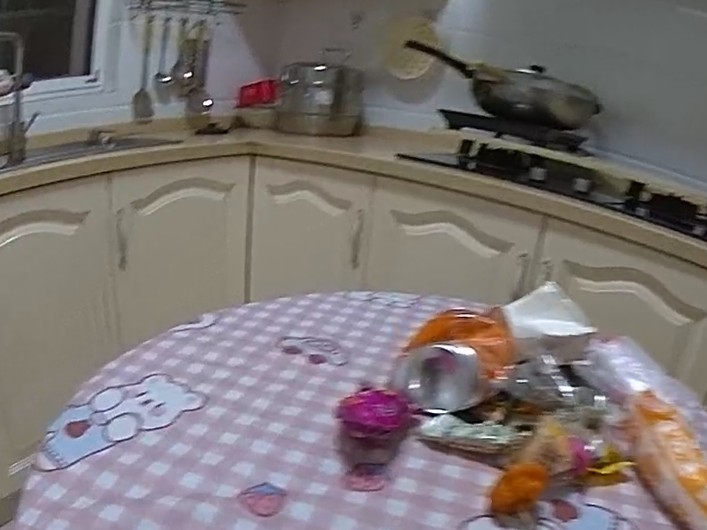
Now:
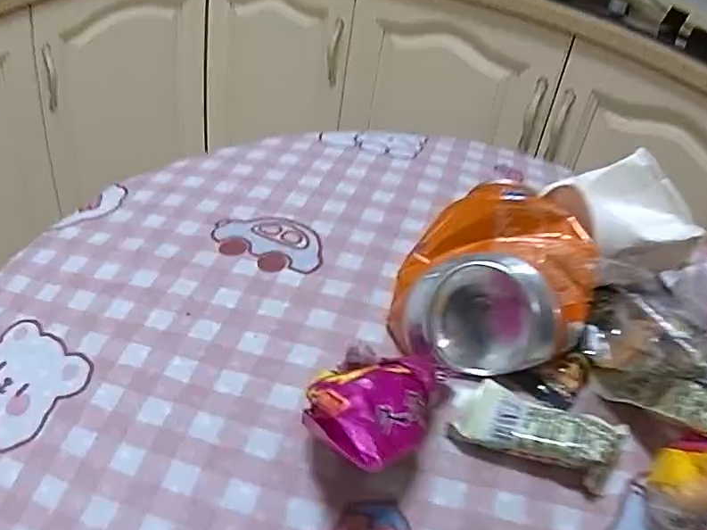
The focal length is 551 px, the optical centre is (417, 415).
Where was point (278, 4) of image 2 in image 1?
[310, 194]
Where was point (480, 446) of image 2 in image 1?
[435, 442]
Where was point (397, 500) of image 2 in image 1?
[385, 464]
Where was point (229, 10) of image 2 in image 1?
[269, 198]
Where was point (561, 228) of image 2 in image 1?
[491, 331]
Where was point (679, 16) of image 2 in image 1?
[638, 186]
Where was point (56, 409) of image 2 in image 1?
[183, 415]
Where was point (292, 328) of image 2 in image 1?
[328, 390]
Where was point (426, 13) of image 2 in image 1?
[430, 205]
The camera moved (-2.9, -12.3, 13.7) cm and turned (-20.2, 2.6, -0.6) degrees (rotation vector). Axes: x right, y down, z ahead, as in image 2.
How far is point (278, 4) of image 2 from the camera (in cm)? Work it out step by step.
Same point in image 1: (310, 194)
Lens distortion: too large to triangulate
Estimated depth ≈ 84.1 cm
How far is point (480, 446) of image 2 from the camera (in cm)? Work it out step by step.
Same point in image 1: (435, 442)
Lens distortion: small
Corrected for the turn = (435, 442) rotated by (20.2, -2.6, 0.6) degrees = (411, 242)
Shift in y = 242 - 446 = -204 px
Pixels from centre = 242 - 415 = -173 px
Depth = (focal length · move down - pixels from centre · move ahead) / shift = (551 · (-12.3) - (-173) · 13.7) / (-204) = (-6777.3 - (-2370.1)) / (-204) = -4407.2 / (-204) = 21.6 cm
